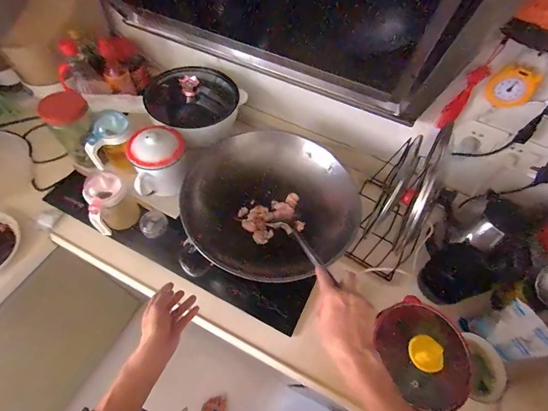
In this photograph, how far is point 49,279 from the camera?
27.68 inches

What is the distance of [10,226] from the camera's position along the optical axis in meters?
0.677

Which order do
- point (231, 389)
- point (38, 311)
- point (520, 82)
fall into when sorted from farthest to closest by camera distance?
point (231, 389) → point (38, 311) → point (520, 82)

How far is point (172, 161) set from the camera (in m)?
0.635

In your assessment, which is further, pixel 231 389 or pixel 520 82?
pixel 231 389

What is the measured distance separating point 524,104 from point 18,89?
1.224 m

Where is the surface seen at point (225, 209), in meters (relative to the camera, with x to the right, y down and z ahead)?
(-0.112, 0.010, 0.680)

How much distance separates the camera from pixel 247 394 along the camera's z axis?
43.95 inches

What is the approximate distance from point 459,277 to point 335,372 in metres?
0.356

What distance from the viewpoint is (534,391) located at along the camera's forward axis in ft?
1.616

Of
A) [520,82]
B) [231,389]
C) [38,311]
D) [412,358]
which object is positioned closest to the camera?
[412,358]

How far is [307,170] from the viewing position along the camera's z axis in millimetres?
703

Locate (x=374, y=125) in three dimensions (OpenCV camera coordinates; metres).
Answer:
(0.262, -0.209, 0.772)

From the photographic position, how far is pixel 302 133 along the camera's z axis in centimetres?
85.6

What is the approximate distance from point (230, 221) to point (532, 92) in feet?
2.039

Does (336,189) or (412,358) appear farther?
(336,189)

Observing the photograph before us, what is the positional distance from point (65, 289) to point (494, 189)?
1034 mm

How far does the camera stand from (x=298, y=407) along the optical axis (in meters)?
1.137

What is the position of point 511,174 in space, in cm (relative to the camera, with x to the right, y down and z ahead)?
(51.0, -6.7, 63.6)

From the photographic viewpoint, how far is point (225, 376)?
1111 millimetres

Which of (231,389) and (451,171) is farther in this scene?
(231,389)

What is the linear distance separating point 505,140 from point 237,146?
1.860 feet

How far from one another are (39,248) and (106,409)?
1.530 ft
